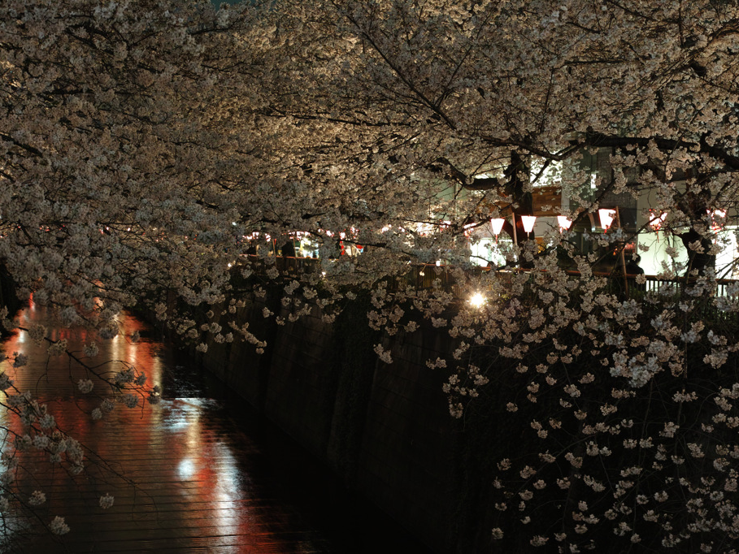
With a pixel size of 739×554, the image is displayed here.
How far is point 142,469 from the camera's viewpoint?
13.0 meters

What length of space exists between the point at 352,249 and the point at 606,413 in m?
6.47

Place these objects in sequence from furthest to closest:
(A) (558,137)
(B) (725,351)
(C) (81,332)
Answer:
(C) (81,332) → (A) (558,137) → (B) (725,351)

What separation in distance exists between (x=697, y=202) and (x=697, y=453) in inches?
86.8

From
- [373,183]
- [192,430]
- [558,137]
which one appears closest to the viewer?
[558,137]

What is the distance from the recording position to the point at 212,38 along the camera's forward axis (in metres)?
10.7

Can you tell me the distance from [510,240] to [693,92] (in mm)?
8451

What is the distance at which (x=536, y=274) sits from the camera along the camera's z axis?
729cm

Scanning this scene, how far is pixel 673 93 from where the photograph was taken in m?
7.79

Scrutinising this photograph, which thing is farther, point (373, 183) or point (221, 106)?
point (221, 106)

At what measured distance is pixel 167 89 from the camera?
26.0ft

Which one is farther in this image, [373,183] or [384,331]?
[384,331]

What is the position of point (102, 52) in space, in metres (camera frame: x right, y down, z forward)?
(-2.50, -2.10, 7.46)

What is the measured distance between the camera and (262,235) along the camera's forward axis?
822 cm

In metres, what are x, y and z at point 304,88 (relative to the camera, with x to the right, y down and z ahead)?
(-1.03, -2.99, 12.60)

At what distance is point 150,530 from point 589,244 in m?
16.2

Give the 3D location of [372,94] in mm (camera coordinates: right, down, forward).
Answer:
(40, -2229, 9673)

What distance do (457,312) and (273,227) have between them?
308 centimetres

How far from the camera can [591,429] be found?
21.2ft

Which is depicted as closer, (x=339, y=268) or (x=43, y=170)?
(x=43, y=170)

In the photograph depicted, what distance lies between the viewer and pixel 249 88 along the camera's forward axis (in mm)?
10524

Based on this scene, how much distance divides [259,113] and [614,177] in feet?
23.5

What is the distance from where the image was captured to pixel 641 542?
21.2 ft
